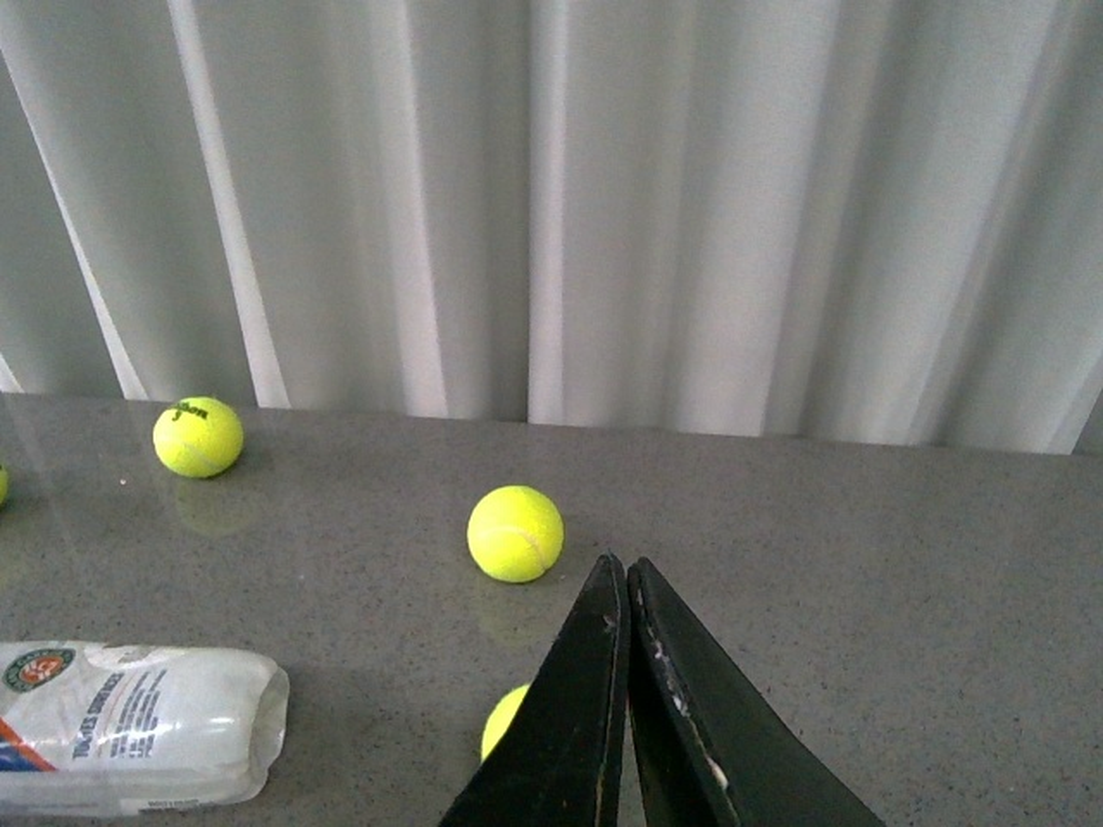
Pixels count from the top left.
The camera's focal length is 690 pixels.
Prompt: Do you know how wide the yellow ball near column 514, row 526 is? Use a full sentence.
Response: For the yellow ball near column 514, row 526, the width is 6.6 cm.

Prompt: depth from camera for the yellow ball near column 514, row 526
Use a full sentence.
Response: Looking through the camera, the yellow ball near column 514, row 526 is about 46.5 cm away.

